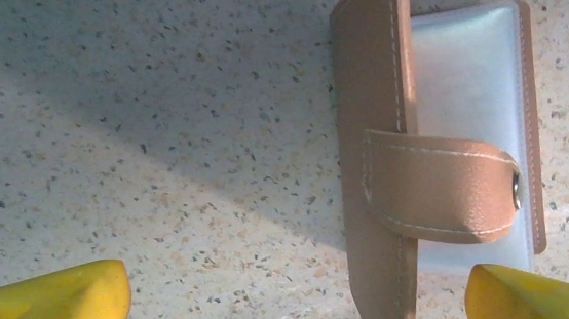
Check whether the strap near (447, 190) measures more than 9 millimeters from side to side. Answer in JSON.
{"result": true}
Depth reading at the strap near (447, 190) in millimeters? Answer in JSON.
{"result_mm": 85}
Next: overall length of the strap near (447, 190). [millimeters] Answer in JSON.
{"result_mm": 35}
Looking at this photo, what's the depth of the card holder near (440, 141) in millimeters? Answer in JSON.
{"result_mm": 85}
